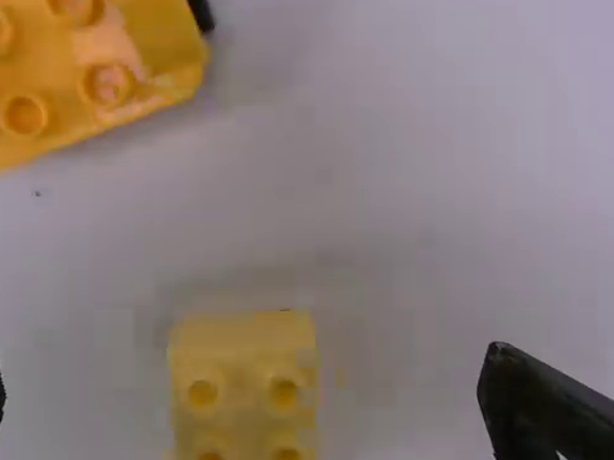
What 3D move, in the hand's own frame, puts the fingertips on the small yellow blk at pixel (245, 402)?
Right: 0.1 centimetres, down: 0.9 centimetres, forward: 0.1 centimetres.
